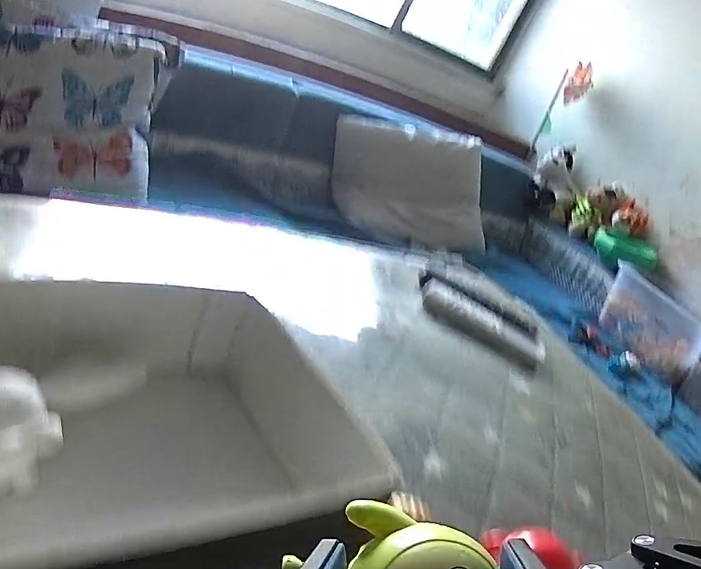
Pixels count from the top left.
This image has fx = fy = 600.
I want to know how far the spot at x=20, y=533 is from the camera. No need to be exact. Spell it out.
Answer: twenty-three centimetres
Can you tell me which is farther away, the spot at x=359, y=90 or the spot at x=393, y=345?
Answer: the spot at x=359, y=90
how far away is the spot at x=564, y=7 from the camera in this shot
No need to be exact. Spell it out.
Answer: two hundred seventy-five centimetres
Which one is less deep in the scene, the spot at x=256, y=65 or the spot at x=180, y=424?
Answer: the spot at x=180, y=424
